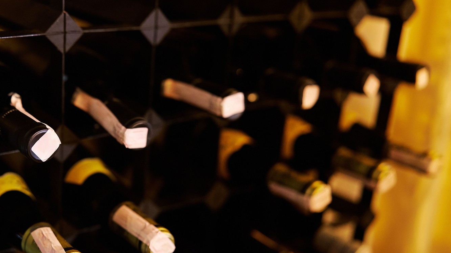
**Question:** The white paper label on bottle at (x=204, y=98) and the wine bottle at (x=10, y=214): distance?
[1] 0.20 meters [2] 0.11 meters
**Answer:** 1

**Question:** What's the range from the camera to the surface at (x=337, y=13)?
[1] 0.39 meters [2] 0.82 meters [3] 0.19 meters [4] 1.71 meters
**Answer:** 2

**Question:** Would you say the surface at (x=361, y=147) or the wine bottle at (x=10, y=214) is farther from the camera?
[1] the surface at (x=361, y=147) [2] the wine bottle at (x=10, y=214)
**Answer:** 1

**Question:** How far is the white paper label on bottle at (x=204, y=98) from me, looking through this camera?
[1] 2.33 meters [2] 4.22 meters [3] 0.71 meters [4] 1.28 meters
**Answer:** 3

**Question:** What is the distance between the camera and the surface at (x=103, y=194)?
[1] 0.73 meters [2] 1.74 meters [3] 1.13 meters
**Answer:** 1

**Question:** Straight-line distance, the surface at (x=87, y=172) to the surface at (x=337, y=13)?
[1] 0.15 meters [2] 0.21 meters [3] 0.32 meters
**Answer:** 3

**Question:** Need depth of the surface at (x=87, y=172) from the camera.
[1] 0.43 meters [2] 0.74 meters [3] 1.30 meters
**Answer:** 2

